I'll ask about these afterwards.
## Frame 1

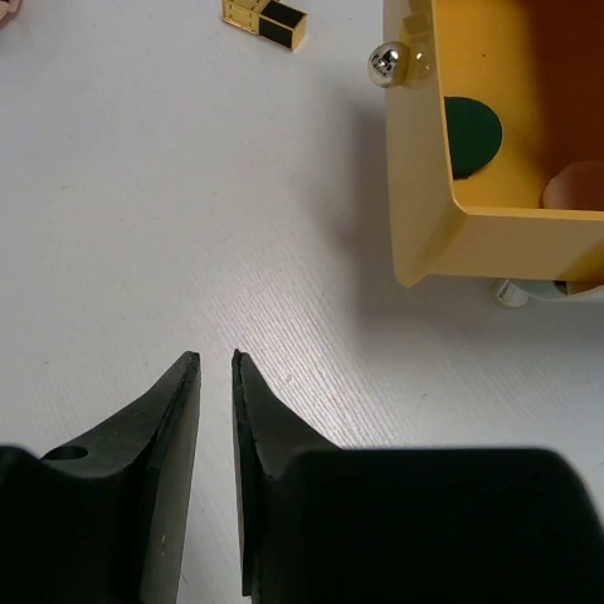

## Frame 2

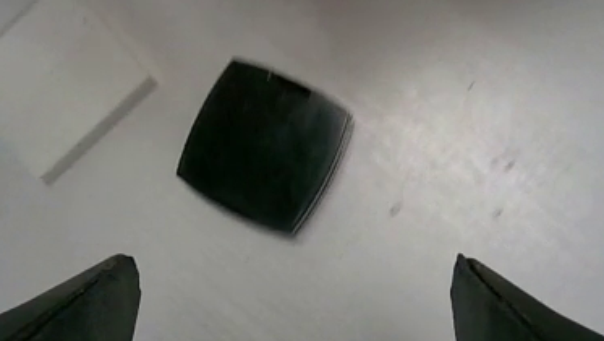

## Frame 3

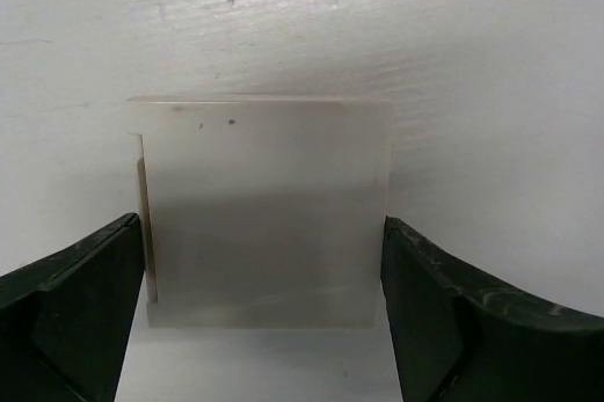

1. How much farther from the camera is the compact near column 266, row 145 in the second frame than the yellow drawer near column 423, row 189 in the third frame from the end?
63mm
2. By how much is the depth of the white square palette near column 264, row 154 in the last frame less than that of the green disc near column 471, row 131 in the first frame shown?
143mm
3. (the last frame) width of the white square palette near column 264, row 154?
Approximately 74mm
